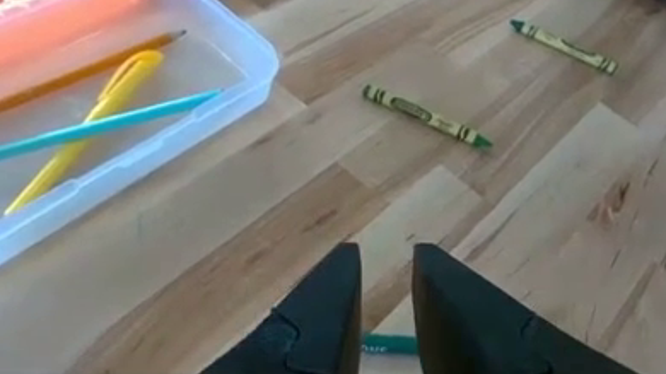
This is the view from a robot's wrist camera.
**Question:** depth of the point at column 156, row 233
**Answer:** 29.5 centimeters

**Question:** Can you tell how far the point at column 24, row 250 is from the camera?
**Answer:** 27.9 centimeters

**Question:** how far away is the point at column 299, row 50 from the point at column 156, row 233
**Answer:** 17.3 centimeters

